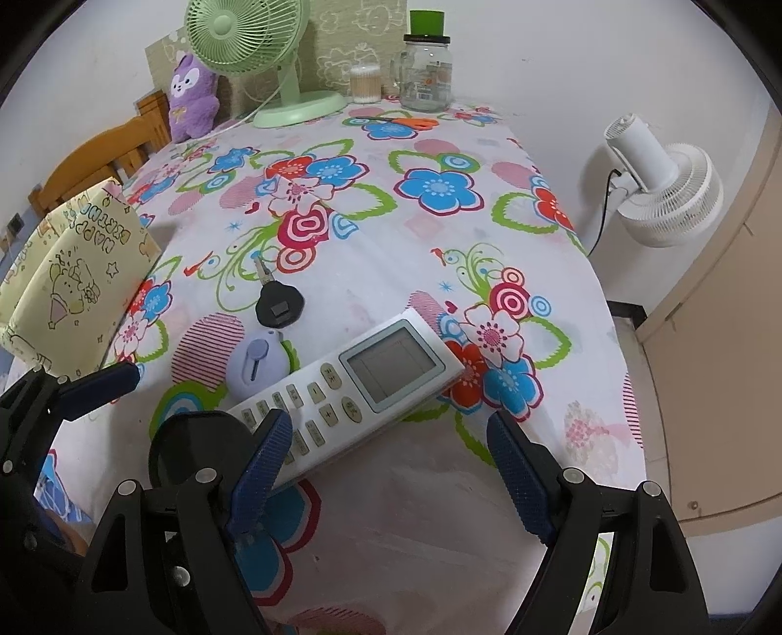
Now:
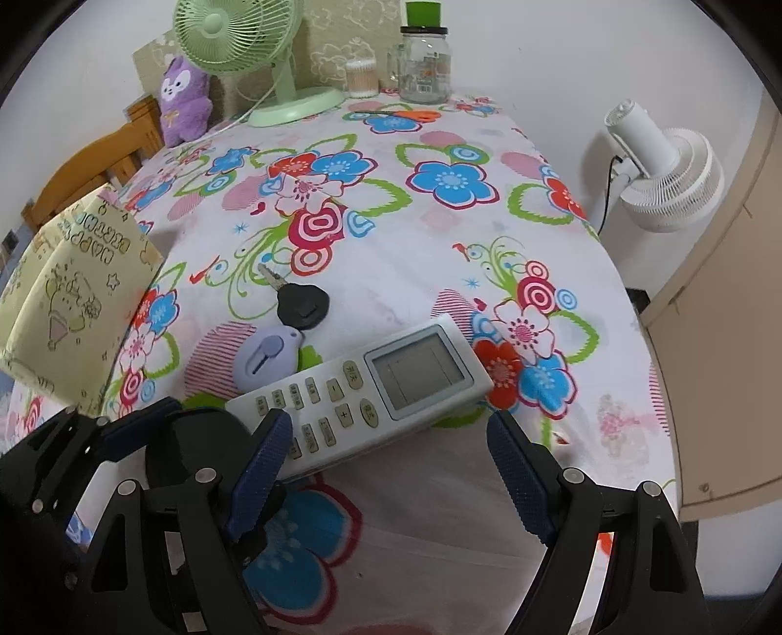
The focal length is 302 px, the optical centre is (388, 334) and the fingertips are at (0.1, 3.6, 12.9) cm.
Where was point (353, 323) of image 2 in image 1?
[328, 323]
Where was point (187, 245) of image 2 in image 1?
[184, 240]
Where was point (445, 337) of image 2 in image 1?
[414, 331]
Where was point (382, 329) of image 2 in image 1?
[354, 329]
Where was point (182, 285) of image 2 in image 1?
[176, 276]
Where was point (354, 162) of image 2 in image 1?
[347, 167]
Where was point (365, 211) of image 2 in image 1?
[352, 214]
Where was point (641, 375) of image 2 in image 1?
[615, 385]
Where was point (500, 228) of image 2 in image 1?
[481, 235]
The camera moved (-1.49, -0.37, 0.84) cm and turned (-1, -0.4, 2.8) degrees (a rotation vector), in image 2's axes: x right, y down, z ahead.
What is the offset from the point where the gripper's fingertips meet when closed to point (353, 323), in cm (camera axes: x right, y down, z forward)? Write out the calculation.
In image 1: (328, 323)
Lens distortion: small
Without the rotation = (328, 323) rotated by (1, 0.4, -2.8) degrees = (330, 321)
Disparity in x = 330 - 353 = -23 px
Pixels from centre = 330 - 388 = -58 px
Depth = (focal length × move right - pixels from centre × move ahead) / disparity = (302 × (-1.49) - (-58) × 0.84) / (-23) = (-449.98 - (-48.72)) / (-23) = -401.26 / (-23) = 17.4 cm
Right of the camera = (x - centre x) × depth / focal length = (353 - 388) × 17.4 / 302 = -2.0 cm
Down from the camera = (y - centre y) × depth / focal length = (323 - 334) × 17.4 / 302 = -0.6 cm
Offset = (right, down, depth) - fingertips = (-2.0, -0.6, 17.4) - (0.1, 3.6, 12.9) = (-2.1, -4.2, 4.5) cm
Between the fingers? no
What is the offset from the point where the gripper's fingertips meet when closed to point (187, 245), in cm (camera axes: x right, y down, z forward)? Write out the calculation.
In image 1: (184, 240)
Lens distortion: too large to triangulate
Depth by eye ≈ 21.9 cm
Right of the camera ≈ -18.1 cm
Down from the camera ≈ -8.0 cm
Offset = (right, down, depth) - fingertips = (-18.1, -8.0, 21.9) - (0.1, 3.6, 12.9) = (-18.2, -11.6, 9.0) cm
Between the fingers? no
